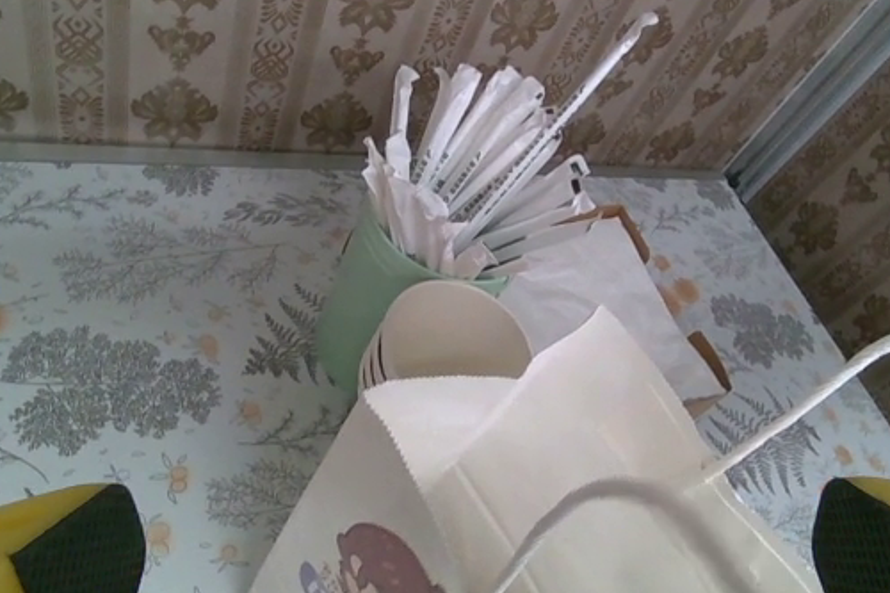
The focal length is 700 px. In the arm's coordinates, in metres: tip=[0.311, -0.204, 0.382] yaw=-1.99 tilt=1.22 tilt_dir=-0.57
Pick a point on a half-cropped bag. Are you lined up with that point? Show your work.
Half-cropped bag: pixel (600, 437)
Spot straight below the gripper: below the image
Offset right in the image ≈ 0.094 m
Offset up in the image ≈ 0.082 m
Image right, in the arm's axes = (cos(yaw), sin(yaw)) = (cos(-1.99), sin(-1.99)) = (-0.407, -0.913)
Image up, in the arm's axes = (-sin(yaw), cos(yaw)) = (0.913, -0.407)
Move = offset right × image right + offset up × image up = 0.094 × (-0.407, -0.913) + 0.082 × (0.913, -0.407) = (0.037, -0.119) m
Goal = tip + move = (0.311, -0.204) + (0.037, -0.119) = (0.348, -0.323) m
Length of the move = √(0.037² + (-0.119)²) = 0.125 m
Lined up (within 0.02 m)? 0.125 ≥ 0.02, so no
